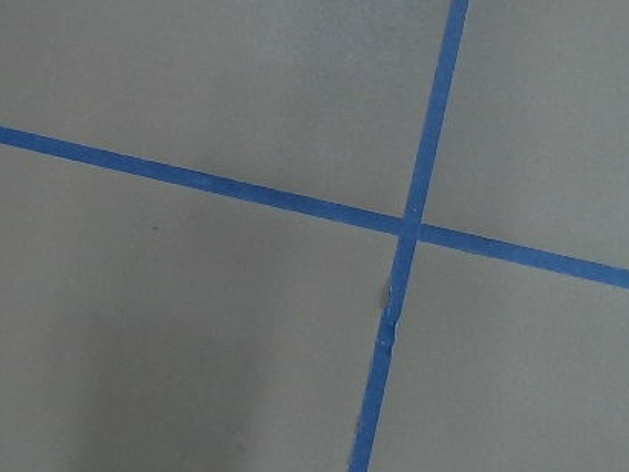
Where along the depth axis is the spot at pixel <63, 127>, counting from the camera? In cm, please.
40.1
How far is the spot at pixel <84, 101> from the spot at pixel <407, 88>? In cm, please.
18.8
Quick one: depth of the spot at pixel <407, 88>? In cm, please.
41.4
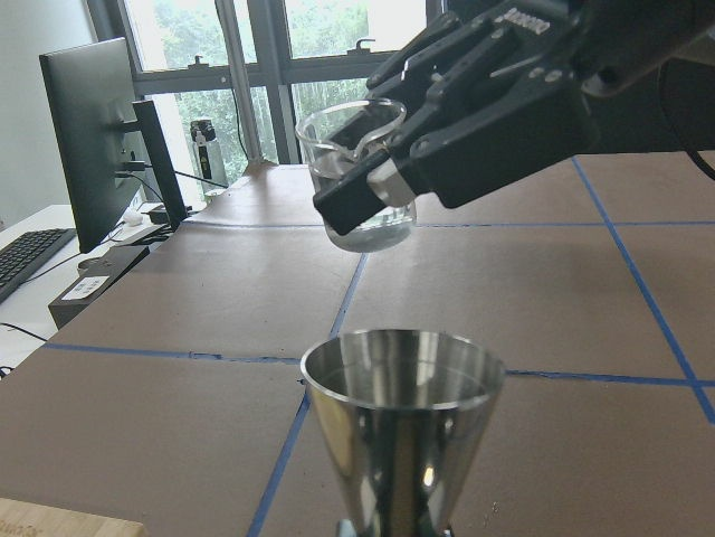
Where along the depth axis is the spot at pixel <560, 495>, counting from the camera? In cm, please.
43.4
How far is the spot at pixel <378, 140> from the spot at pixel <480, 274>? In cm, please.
57.4
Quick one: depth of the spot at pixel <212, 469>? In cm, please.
49.3
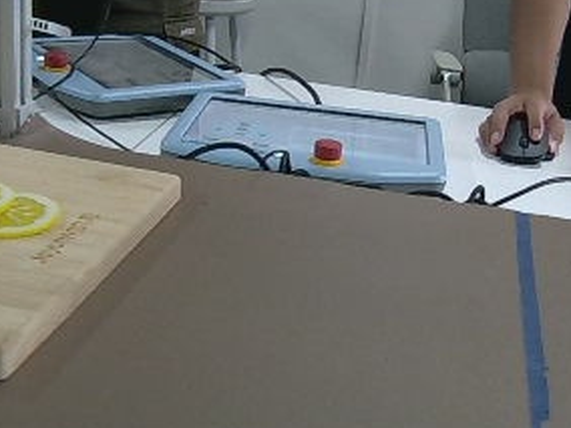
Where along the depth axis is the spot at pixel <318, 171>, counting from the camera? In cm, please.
92.6
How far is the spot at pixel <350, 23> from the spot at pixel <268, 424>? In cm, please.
224.3
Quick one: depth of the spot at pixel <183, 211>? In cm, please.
60.9
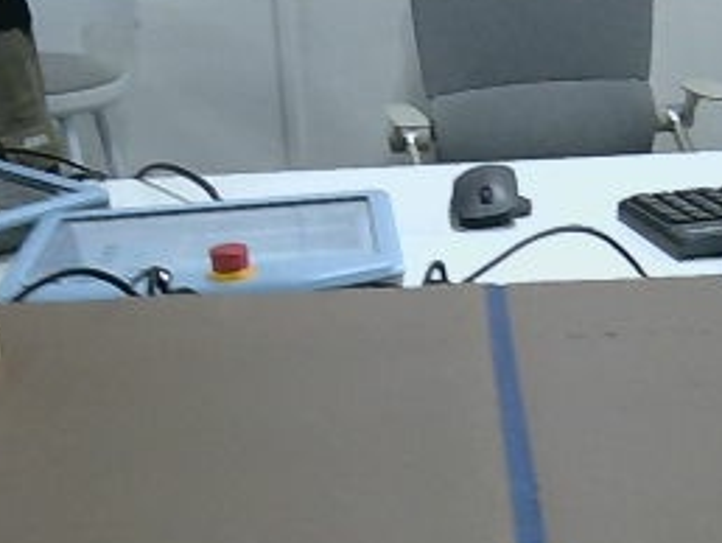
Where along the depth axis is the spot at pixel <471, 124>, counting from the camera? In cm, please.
232.1
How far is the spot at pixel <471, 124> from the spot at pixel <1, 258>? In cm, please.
132.9
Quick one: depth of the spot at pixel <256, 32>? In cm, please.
253.1
